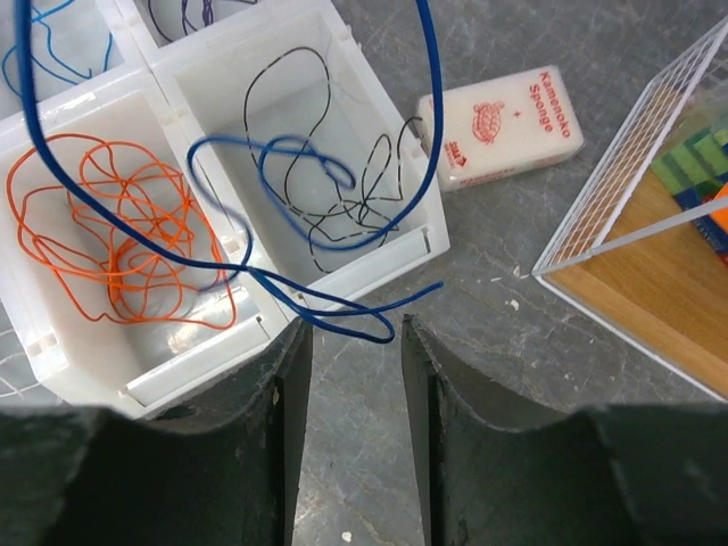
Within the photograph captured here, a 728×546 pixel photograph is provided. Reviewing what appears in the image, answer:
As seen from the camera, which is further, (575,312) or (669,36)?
(669,36)

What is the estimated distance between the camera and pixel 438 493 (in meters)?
0.09

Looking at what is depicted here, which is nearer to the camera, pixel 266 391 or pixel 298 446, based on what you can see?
pixel 266 391

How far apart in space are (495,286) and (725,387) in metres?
0.18

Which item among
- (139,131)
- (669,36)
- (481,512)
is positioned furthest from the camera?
(669,36)

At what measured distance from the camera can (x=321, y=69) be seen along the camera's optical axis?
0.33 m

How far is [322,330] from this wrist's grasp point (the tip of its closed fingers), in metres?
0.18

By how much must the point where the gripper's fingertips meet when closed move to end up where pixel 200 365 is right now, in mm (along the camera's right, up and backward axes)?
(-100, -40, -131)

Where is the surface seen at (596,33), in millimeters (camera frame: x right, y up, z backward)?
(197, 202, -370)

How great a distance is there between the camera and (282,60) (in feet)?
1.00

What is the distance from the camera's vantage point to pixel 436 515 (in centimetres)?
8.9

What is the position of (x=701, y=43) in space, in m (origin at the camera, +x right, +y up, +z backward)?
(0.241, 0.163, -0.313)

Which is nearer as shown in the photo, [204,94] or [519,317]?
[204,94]

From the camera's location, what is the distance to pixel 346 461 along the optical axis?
311 millimetres

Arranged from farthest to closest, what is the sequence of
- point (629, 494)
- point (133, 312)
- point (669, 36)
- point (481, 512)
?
point (669, 36) > point (133, 312) > point (481, 512) > point (629, 494)

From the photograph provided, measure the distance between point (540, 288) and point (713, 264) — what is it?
0.13 meters

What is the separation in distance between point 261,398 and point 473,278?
272 mm

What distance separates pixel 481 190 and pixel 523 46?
133mm

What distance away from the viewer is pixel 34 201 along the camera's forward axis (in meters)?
0.28

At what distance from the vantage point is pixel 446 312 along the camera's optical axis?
0.33 metres

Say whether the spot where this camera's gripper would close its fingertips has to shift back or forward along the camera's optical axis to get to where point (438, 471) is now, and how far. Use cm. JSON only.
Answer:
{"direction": "back", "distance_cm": 6.4}

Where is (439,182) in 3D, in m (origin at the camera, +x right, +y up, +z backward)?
(0.057, 0.066, -0.325)

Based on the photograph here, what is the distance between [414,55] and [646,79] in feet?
0.64

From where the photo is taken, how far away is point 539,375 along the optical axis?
324 mm

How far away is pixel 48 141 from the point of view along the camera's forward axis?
26.4 cm

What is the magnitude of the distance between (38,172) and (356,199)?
209mm

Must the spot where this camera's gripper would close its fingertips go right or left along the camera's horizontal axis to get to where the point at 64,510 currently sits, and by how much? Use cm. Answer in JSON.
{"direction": "left", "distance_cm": 1.9}
